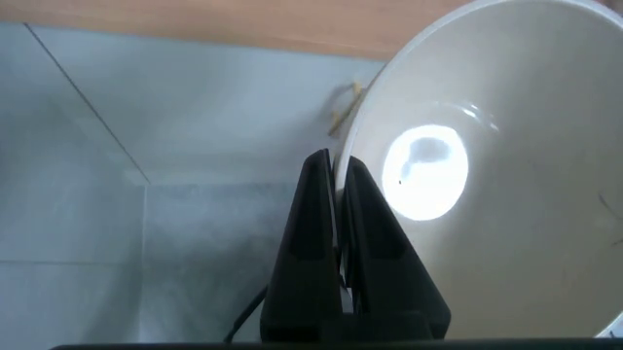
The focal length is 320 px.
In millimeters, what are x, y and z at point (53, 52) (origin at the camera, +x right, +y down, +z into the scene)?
(-275, -135, 336)

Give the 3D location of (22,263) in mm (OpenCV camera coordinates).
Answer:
(-352, 104, 384)

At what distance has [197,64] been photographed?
1.265 feet

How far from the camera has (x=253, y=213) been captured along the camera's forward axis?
100.7 cm

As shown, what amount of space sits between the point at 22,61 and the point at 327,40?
328 mm

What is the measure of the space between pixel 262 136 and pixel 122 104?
0.253 m

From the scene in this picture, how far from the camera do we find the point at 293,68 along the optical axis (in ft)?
1.363

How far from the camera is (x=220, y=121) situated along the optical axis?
543mm

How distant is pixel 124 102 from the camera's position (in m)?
0.447

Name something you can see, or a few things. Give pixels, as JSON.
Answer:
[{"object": "bowl", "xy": [506, 194]}]

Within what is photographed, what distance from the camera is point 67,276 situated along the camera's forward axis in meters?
0.476

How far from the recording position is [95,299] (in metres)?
0.574

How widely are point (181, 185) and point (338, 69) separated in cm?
69.7

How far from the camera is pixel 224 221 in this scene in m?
0.979

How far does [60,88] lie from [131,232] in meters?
0.488

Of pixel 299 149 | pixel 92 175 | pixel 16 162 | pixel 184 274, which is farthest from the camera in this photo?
pixel 184 274

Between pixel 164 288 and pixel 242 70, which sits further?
pixel 164 288

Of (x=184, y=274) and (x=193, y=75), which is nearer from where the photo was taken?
(x=193, y=75)
